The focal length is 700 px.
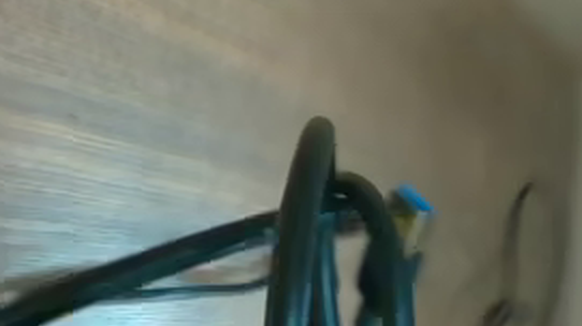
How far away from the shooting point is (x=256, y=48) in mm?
379

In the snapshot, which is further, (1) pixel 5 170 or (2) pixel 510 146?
(2) pixel 510 146

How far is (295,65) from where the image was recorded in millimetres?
406

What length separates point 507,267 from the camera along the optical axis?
691 mm

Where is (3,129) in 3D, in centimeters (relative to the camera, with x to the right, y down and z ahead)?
(-10.8, -1.2, 26.1)

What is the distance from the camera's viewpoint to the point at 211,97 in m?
0.35

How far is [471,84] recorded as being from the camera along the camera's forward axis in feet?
2.00

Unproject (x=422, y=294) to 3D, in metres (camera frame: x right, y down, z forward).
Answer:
(0.102, 0.103, 0.540)

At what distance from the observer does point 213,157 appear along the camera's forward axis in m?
0.35

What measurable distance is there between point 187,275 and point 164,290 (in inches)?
0.63

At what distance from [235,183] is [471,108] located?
31.3 centimetres

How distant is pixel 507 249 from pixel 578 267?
227 millimetres

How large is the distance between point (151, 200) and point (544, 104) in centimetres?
57.3

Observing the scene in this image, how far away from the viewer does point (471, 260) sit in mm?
617

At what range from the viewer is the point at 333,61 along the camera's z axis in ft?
1.44

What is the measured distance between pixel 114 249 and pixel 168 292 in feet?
0.13

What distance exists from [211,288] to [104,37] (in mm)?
135

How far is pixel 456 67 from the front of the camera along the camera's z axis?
583mm

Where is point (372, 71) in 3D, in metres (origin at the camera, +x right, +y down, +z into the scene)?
(0.055, -0.061, 0.475)
